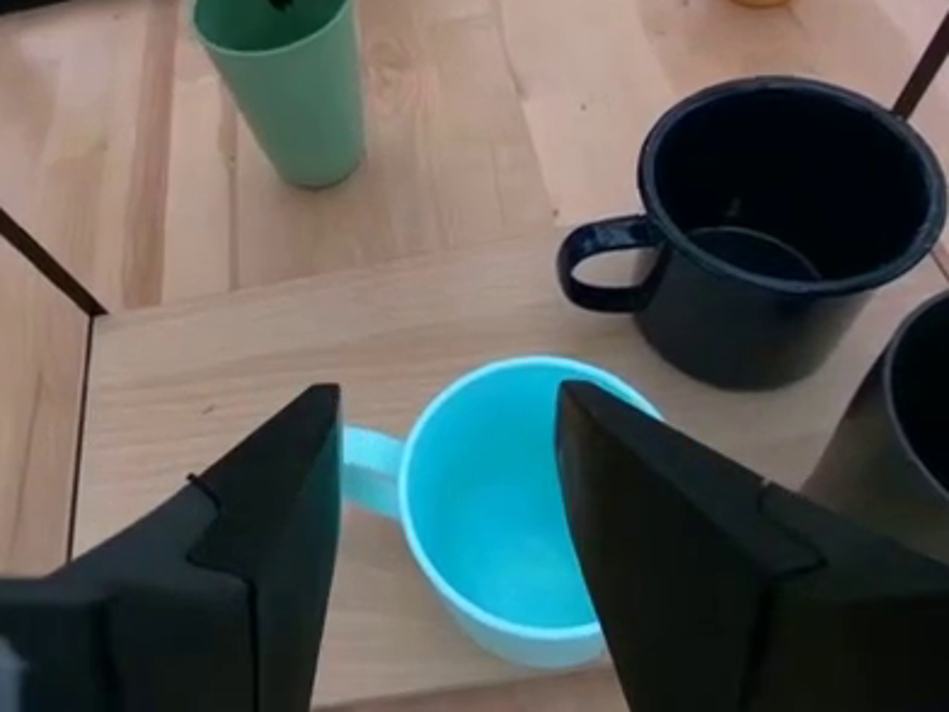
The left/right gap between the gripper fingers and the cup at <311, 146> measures 0.046 m left.
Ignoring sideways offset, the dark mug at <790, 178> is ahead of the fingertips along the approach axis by 0.231 m.
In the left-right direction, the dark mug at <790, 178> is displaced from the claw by 0.168 m right.
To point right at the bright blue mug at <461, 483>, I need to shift 0.022 m right and 0.112 m down.
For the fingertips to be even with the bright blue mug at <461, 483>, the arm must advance 0.142 m.
